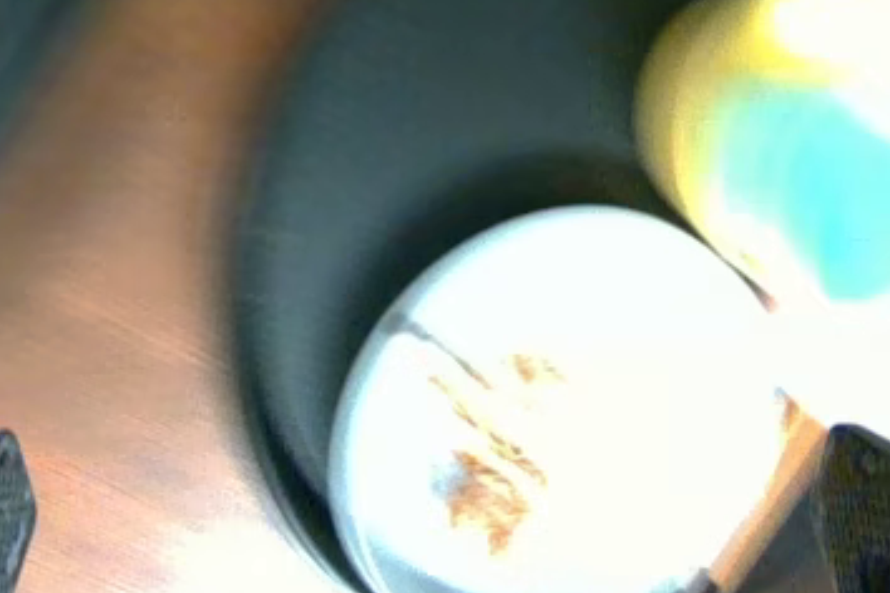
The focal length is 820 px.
The left/right displacement of the shallow black tray at column 446, row 129 relative to the tool tip is 0.006 m to the right.
